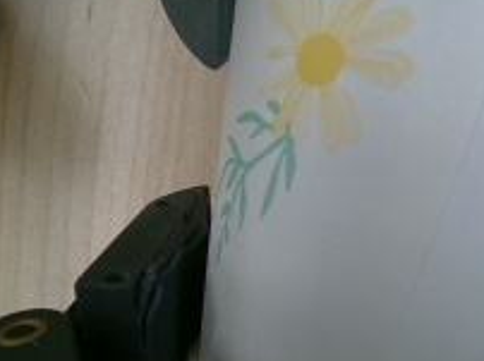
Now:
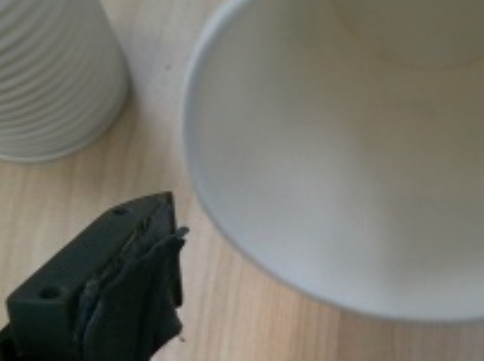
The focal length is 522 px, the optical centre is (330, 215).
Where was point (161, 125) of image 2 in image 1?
[47, 58]
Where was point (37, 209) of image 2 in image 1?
out of view
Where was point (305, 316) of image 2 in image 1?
hidden
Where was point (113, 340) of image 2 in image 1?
on the gripper
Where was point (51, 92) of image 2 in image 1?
out of view
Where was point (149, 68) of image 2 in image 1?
out of view
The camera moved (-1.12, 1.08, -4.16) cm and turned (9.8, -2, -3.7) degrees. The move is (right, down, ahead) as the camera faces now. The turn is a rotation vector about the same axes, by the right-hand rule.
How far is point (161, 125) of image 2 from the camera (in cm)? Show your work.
Same point in image 1: (47, 58)
Lens distortion: small
Without the rotation = (47, 58) rotated by (-9.8, 2, 3.7) degrees = (87, 137)
Shift in x = 87 - 161 = -74 px
Pixels from centre = 87 - 330 = -243 px
Depth = (focal length * move right - pixels from centre * move ahead) / shift = (522 * (-1.12) - (-243) * (-4.16)) / (-74) = (-584.64 - 1010.88) / (-74) = -1595.52 / (-74) = 21.6 cm
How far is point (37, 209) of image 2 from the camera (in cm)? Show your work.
Same point in image 1: out of view, so can't triangulate
Estimated depth ~ 20.1 cm
